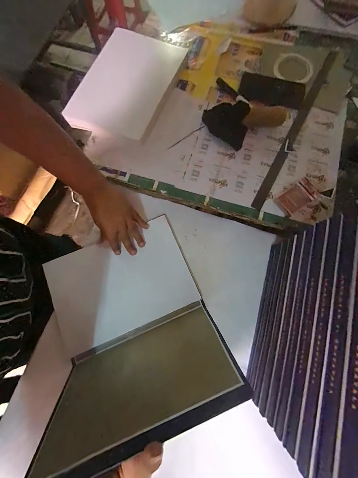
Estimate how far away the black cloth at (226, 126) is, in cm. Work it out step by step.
Endpoints: (236, 102), (236, 151)
Real span ≈ 11.7 cm
Span in the image = 151 − 102 = 49 px
Focal length ≈ 200 px
Depth = focal length × real span ÷ span in the image = 200 × 11.7 ÷ 49 = 47.8 cm
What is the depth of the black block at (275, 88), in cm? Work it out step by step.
Endpoints: (239, 84), (304, 98)
Real span ≈ 16.9 cm
Span in the image = √((304 − 239)² + (98 − 84)²) = 66 px
Depth = focal length × real span ÷ span in the image = 200 × 16.9 ÷ 66 = 51.2 cm
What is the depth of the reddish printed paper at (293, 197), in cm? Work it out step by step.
Endpoints: (279, 209), (313, 185)
Real span ≈ 8.9 cm
Span in the image = √((313 − 279)² + (209 − 185)²) = 42 px
Depth = focal length × real span ÷ span in the image = 200 × 8.9 ÷ 42 = 42.4 cm
